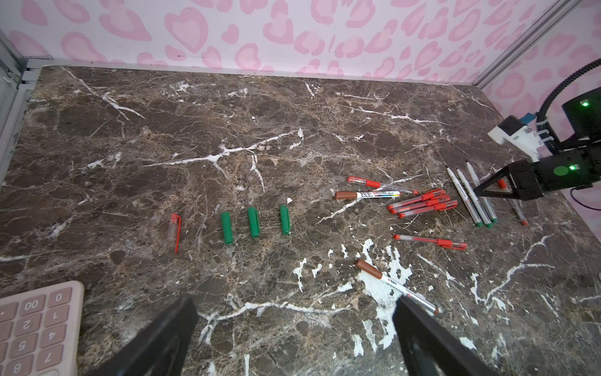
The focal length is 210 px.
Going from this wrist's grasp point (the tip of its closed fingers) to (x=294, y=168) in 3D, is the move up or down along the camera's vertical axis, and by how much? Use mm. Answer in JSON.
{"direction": "up", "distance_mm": 83}

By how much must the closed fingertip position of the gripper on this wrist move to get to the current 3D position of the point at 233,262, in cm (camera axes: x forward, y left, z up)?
(19.8, 8.1, -4.6)

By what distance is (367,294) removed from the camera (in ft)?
1.04

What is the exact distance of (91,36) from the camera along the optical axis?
0.37 m

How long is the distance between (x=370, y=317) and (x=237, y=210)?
243 millimetres

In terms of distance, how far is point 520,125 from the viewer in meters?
0.39

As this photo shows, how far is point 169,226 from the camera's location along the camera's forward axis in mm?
286

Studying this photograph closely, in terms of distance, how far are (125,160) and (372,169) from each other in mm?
429

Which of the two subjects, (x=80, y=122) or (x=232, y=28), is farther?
(x=232, y=28)

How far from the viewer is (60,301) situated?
221 mm

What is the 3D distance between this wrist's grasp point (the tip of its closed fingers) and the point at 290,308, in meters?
0.22

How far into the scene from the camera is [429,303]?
0.32 metres

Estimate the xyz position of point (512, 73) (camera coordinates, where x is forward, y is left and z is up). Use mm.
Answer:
(653, -685, 331)

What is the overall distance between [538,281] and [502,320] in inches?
5.42

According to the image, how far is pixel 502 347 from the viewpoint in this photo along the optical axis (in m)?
0.33

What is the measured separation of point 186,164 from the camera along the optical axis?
337 millimetres

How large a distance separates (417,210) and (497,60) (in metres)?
0.63

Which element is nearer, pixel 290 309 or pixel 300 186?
pixel 290 309

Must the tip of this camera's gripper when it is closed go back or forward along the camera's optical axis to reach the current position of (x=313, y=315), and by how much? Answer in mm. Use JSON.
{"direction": "forward", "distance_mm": 193}

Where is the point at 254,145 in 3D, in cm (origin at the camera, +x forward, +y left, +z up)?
(38.5, 7.1, 7.2)

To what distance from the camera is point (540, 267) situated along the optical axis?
1.379 ft

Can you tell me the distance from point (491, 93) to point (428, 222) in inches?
24.47

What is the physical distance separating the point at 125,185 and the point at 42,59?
0.31 metres

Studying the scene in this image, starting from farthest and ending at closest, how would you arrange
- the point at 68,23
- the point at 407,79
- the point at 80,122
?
the point at 407,79 → the point at 68,23 → the point at 80,122

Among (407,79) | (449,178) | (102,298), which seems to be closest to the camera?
(102,298)

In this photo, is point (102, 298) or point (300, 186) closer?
point (102, 298)

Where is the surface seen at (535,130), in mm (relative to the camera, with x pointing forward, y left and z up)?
(381, -441, 96)
